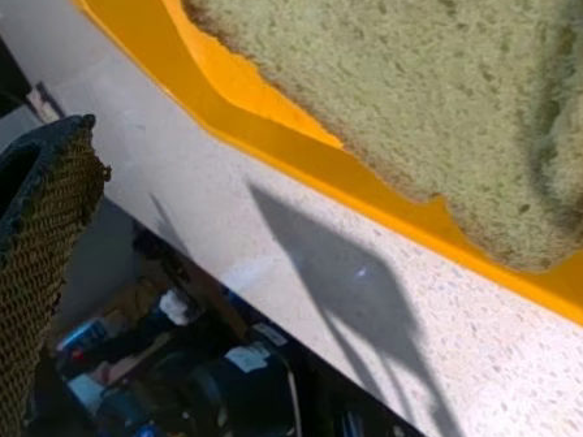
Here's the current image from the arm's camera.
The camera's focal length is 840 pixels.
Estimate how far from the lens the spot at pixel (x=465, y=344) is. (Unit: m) Roughly 0.298 m
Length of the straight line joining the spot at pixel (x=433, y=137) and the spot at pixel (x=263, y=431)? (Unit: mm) Roughly 623 mm
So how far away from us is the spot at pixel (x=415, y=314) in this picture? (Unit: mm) Roughly 329 mm
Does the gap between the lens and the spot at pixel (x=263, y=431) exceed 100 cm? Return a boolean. False
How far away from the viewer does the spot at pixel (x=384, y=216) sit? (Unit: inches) Roughly 9.9 in
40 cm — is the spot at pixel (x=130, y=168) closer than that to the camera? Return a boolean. False
